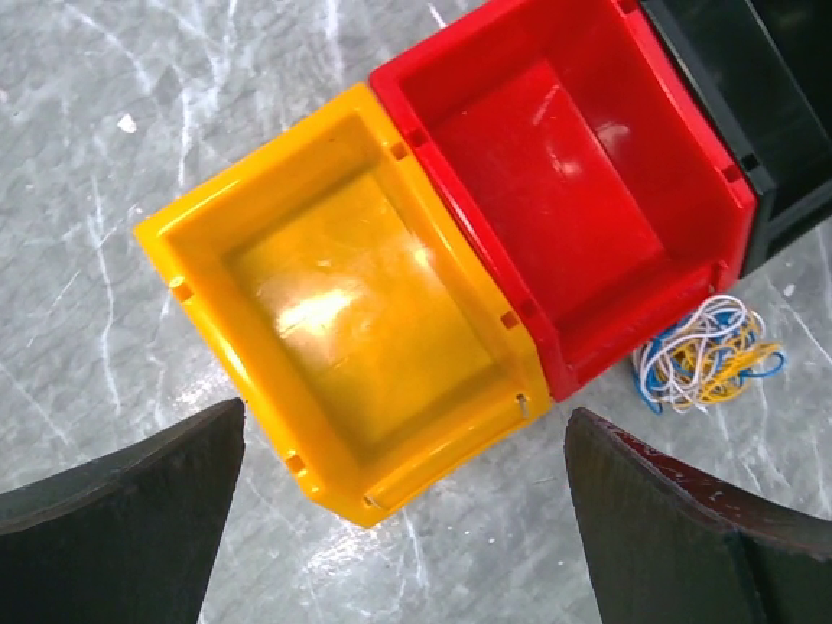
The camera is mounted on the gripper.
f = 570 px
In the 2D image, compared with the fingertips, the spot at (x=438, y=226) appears higher.
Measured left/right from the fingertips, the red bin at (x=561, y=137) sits 8.1 cm to the right.
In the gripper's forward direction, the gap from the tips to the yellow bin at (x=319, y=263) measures 15.9 cm.
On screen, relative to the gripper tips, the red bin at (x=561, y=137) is higher.
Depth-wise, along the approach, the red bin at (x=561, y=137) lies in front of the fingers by 22.1 cm.
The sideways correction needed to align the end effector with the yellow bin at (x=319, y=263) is 5.6 cm to the left.
